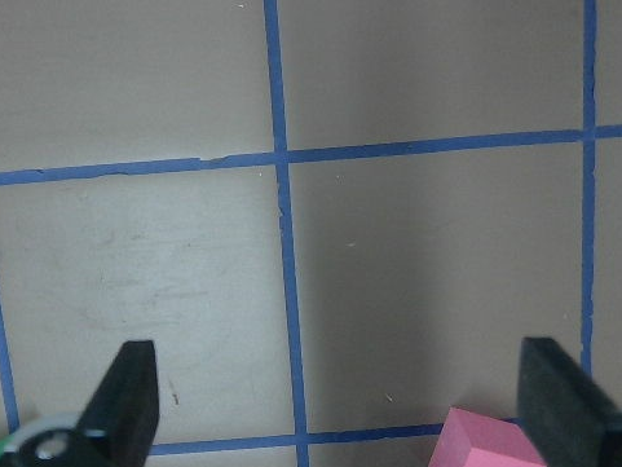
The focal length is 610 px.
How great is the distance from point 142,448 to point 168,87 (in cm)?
36.5

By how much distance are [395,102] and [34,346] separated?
35.0 cm

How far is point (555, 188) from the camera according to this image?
0.479m

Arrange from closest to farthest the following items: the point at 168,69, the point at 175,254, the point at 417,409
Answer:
the point at 168,69 → the point at 175,254 → the point at 417,409

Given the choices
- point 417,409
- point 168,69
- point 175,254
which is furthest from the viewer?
point 417,409

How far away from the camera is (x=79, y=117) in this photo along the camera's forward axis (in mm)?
455

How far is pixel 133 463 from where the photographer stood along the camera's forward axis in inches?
4.83

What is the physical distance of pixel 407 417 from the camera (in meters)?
0.516

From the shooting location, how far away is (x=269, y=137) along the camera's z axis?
1.520ft

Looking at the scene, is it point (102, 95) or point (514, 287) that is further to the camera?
point (514, 287)

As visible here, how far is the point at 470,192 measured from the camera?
1.567 ft

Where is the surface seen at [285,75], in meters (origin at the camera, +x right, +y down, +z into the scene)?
(-0.020, -0.120, 0.454)

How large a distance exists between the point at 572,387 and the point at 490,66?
0.382m

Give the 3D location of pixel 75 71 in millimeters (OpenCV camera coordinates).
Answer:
(-178, -122, 448)

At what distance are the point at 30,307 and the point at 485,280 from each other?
368 mm

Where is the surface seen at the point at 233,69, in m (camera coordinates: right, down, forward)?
(-0.059, -0.124, 0.452)

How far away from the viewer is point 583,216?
485 millimetres

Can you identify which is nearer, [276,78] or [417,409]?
[276,78]

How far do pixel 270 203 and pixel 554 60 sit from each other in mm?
242

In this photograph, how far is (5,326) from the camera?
0.488 metres

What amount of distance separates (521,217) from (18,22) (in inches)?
16.29

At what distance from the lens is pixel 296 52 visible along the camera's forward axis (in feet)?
1.479

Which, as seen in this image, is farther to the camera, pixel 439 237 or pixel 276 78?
pixel 439 237
